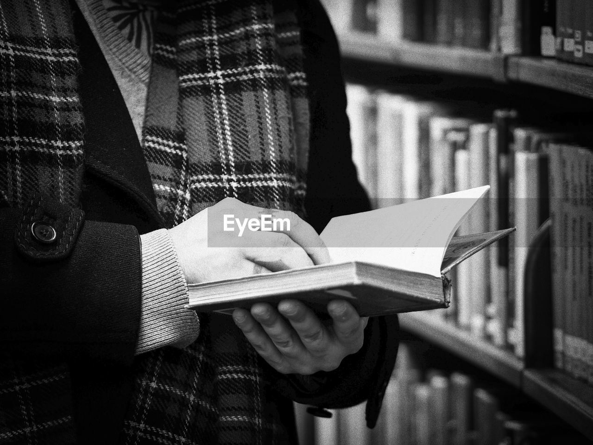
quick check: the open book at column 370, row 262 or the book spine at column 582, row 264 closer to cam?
I'd say the open book.
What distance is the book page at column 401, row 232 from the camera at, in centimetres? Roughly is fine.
That's 79 centimetres.
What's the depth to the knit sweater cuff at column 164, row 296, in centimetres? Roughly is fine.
About 79 centimetres.
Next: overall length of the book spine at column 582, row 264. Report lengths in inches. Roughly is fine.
Maybe 9 inches.
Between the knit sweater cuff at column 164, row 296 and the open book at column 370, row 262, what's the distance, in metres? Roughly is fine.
It's about 0.16 metres.
